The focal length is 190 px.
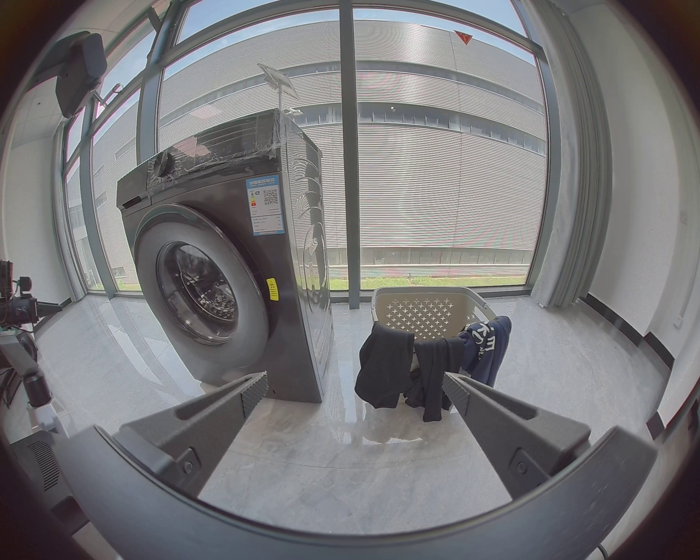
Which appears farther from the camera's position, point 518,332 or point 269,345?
point 518,332

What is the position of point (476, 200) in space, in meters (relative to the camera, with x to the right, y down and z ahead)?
(0.809, -0.511, 1.028)

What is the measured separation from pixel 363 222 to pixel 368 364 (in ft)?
2.825

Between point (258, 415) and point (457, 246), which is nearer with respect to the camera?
point (258, 415)

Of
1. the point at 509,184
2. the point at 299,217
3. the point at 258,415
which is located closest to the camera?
the point at 299,217

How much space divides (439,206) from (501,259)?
67.4 centimetres

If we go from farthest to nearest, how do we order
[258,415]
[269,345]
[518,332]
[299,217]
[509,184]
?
[509,184] > [518,332] > [258,415] > [269,345] > [299,217]

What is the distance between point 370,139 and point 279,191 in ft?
2.940

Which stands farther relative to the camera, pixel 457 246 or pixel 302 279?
pixel 457 246

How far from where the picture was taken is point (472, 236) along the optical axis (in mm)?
1130

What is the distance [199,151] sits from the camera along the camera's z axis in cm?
26.8

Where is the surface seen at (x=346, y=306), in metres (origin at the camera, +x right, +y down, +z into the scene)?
(-0.022, 0.168, 1.215)

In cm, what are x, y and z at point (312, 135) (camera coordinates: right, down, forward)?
(-20.6, -79.2, 87.3)

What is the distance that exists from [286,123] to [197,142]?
19.0 cm

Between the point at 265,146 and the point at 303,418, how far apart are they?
2.509 feet

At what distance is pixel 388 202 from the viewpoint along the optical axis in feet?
3.484

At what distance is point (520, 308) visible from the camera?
41.35 inches

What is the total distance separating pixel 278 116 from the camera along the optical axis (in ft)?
0.847

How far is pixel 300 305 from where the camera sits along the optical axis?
0.421 meters

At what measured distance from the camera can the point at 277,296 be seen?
40.5 centimetres

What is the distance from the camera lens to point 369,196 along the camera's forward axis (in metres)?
1.051

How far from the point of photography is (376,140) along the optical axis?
0.908 metres

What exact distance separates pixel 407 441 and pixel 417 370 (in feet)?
0.848
